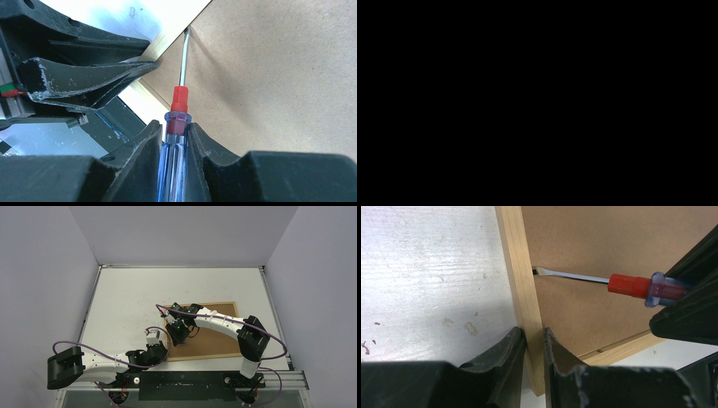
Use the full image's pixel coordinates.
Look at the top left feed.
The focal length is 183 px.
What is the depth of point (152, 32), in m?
0.191
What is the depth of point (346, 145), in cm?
18.2
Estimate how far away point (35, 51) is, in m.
0.115
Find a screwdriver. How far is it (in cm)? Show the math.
Pixel: (180, 98)
Edges: (166, 113), (190, 115)
Apparent span = √((190 - 166)² + (115 - 113)²) = 24 px
True span ≈ 1.8 cm
Depth = focal length × true span / apparent span = 183 × 1.8 / 24 = 13.7 cm
